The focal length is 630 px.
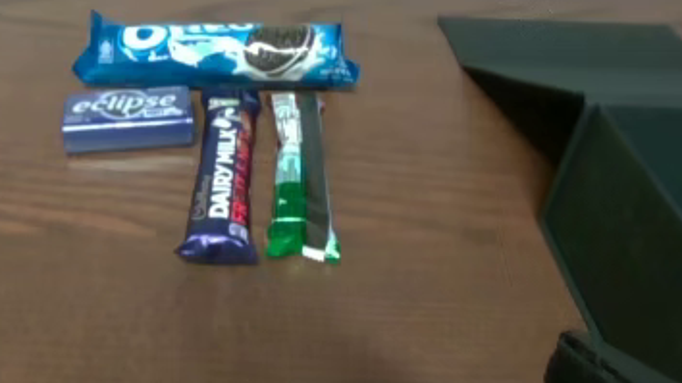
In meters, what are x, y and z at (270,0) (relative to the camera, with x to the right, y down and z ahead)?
(-0.064, -0.170, 0.545)

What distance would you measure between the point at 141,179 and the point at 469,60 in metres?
0.27

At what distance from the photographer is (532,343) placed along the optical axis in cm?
30.7

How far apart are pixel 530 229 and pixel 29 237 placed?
27.0 centimetres

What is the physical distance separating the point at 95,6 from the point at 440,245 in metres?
0.36

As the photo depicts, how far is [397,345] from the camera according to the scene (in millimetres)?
296

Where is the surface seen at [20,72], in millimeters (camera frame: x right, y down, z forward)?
(-233, -86, 421)

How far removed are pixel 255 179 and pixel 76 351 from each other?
0.426 feet

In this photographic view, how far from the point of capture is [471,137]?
423mm

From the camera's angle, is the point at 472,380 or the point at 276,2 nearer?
the point at 472,380

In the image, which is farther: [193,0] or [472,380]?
[193,0]

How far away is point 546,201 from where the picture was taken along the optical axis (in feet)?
1.18

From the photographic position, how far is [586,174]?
327 mm

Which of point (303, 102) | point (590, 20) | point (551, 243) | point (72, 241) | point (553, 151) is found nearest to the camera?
point (72, 241)

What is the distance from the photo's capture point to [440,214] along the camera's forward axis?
0.36 m

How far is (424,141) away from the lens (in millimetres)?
413

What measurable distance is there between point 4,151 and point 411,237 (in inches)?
9.73

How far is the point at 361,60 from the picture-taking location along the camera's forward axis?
0.48 metres

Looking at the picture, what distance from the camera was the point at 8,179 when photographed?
34.1 cm

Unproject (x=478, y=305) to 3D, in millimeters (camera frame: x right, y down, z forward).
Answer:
(65, 54, 319)

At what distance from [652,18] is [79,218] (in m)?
0.53

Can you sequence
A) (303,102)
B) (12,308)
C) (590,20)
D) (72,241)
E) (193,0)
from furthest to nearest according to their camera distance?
(590,20), (193,0), (303,102), (72,241), (12,308)

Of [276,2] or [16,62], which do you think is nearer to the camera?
[16,62]
